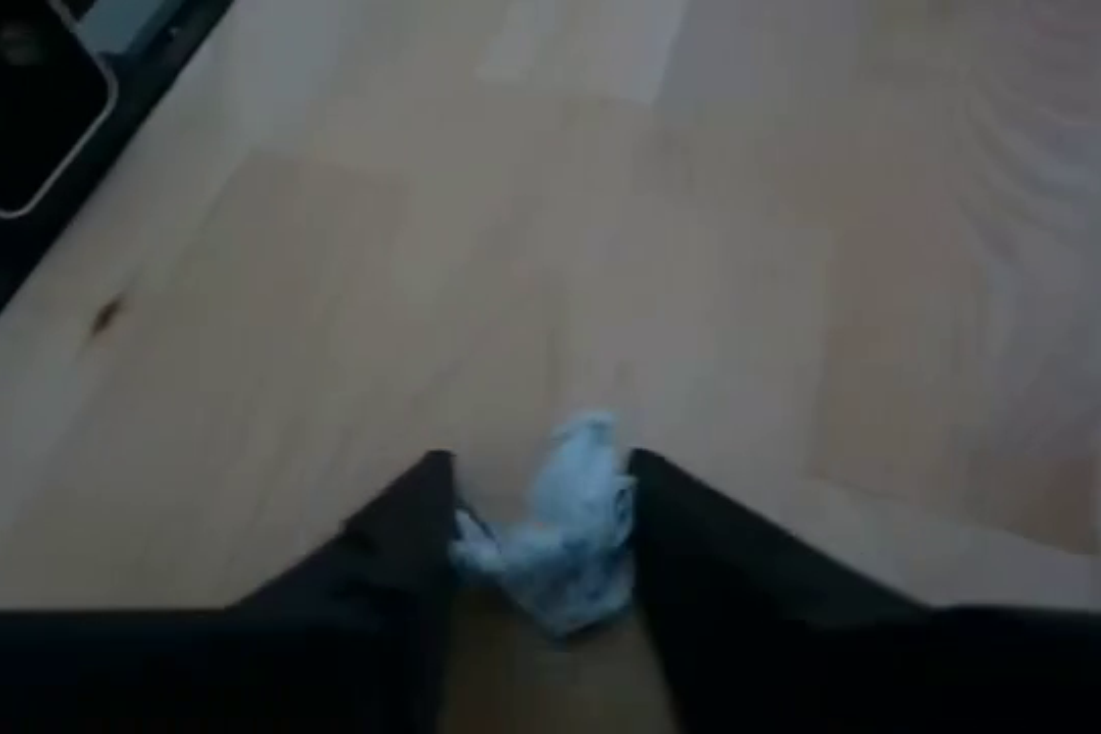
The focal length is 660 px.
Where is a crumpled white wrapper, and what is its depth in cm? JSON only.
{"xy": [553, 535], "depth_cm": 9.8}
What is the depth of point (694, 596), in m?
0.078
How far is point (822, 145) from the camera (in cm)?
13.6
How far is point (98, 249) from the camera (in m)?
0.142
